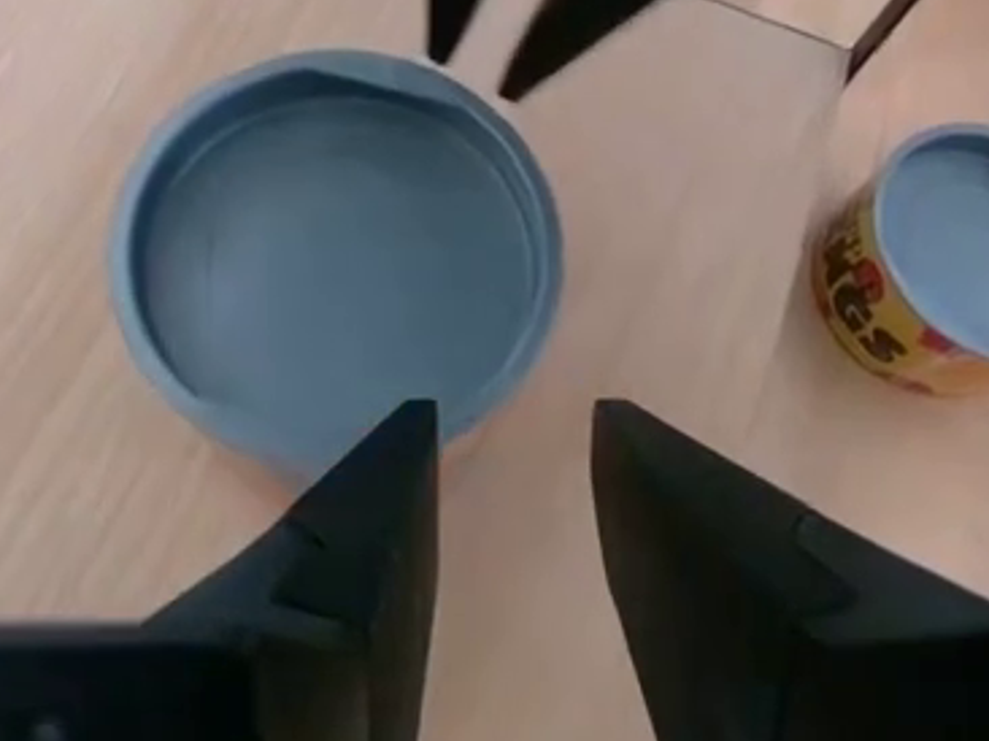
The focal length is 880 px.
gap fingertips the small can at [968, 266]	169mm
